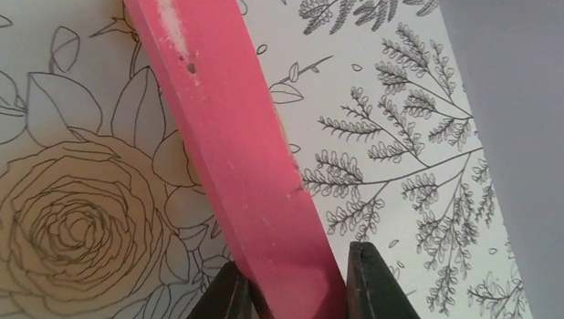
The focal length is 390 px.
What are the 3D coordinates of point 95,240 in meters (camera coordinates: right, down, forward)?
(-0.042, 0.018, 0.088)

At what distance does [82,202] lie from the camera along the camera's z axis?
0.09m

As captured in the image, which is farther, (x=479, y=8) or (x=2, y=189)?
(x=479, y=8)

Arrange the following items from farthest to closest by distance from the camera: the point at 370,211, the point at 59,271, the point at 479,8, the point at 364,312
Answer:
the point at 479,8
the point at 370,211
the point at 59,271
the point at 364,312

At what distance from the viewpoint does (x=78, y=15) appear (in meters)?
0.09

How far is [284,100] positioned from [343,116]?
0.02 metres

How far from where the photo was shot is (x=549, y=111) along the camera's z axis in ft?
0.55

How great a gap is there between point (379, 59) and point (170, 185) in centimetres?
8.3

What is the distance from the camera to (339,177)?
0.12m

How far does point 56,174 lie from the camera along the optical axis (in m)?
0.08

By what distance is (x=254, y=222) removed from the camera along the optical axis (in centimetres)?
8.0

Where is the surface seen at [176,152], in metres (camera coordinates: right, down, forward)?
(-0.027, -0.002, 0.098)

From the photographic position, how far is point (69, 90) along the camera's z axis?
0.282 ft

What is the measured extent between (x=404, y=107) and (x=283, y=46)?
0.173 ft

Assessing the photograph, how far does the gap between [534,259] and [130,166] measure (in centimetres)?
17.7

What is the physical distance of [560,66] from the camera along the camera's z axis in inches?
6.33

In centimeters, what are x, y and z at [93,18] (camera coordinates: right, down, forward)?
(-4.4, -3.3, 8.9)

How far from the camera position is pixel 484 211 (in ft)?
0.53

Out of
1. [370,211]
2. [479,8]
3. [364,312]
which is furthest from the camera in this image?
[479,8]

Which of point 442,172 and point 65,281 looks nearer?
point 65,281

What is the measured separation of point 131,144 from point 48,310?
0.04 m

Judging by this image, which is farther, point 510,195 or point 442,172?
point 510,195
